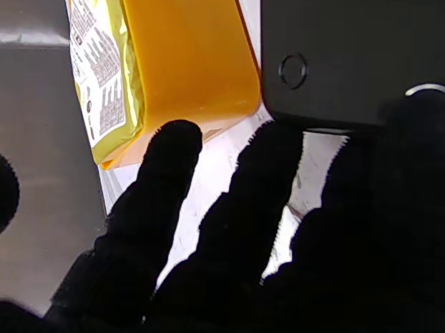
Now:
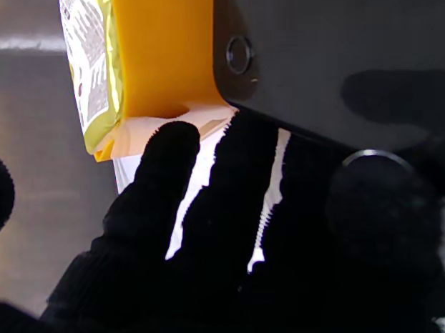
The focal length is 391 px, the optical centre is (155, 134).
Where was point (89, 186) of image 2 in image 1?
[78, 173]
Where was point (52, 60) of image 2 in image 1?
[34, 54]
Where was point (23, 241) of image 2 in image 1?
[14, 226]
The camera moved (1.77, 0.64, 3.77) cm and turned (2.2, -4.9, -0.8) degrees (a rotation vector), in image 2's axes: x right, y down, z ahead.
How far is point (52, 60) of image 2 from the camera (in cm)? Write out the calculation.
In image 1: (34, 54)
Lens distortion: small
Corrected for the turn = (34, 54) rotated by (-2.2, 4.9, 0.8) degrees = (71, 70)
Disparity in x = 71 − 52 = 19 px
Pixels from centre = 71 − 155 = -84 px
Depth = (focal length × move right − pixels from centre × move ahead) ÷ disparity = (391 × 1.77 − (-84) × 3.77) ÷ 19 = (692.07 − (-316.68)) ÷ 19 = 1008.75 ÷ 19 = 53.1 cm
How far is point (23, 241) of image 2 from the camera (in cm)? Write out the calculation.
In image 1: (14, 226)
Lens distortion: small
Corrected for the turn = (14, 226) rotated by (-2.2, 4.9, 0.8) degrees = (48, 238)
Disparity in x = 48 − 23 = 25 px
Pixels from centre = 48 − 155 = -107 px
Depth = (focal length × move right − pixels from centre × move ahead) ÷ disparity = (391 × 1.77 − (-107) × 3.77) ÷ 25 = (692.07 − (-403.39)) ÷ 25 = 1095.46 ÷ 25 = 43.8 cm
